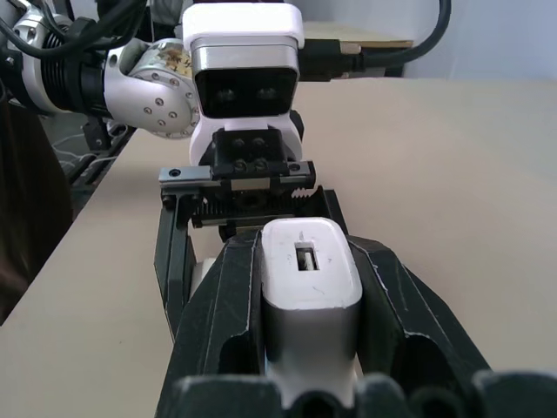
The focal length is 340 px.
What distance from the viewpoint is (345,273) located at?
7.6cm

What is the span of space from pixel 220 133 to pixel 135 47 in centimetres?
11.7

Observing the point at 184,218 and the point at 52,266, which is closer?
the point at 184,218

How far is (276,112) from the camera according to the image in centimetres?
16.3

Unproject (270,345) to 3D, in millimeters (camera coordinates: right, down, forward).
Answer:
(-1, 30, 74)

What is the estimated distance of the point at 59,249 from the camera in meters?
0.219

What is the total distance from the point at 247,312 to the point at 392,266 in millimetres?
33

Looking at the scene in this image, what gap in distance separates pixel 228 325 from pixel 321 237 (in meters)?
0.036

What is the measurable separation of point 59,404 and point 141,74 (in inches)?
7.52

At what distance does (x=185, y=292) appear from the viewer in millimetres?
136

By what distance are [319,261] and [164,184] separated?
3.84 inches

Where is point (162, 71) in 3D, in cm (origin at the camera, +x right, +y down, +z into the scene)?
(-7.3, -8.9, 22.5)

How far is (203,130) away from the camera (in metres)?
0.179

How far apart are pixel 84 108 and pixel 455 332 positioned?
0.268m

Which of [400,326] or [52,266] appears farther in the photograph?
[52,266]

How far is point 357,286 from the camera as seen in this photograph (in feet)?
0.241

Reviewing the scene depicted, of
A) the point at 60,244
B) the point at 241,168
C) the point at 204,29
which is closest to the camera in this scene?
the point at 204,29

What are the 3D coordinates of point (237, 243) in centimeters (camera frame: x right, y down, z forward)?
(-0.9, 0.9, 8.4)

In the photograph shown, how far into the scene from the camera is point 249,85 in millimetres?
139

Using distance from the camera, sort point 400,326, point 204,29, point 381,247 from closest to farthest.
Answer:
point 400,326 → point 381,247 → point 204,29

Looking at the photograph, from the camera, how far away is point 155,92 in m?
0.230

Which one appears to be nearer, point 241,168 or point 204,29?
point 204,29

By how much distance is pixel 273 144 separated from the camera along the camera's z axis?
0.172 metres
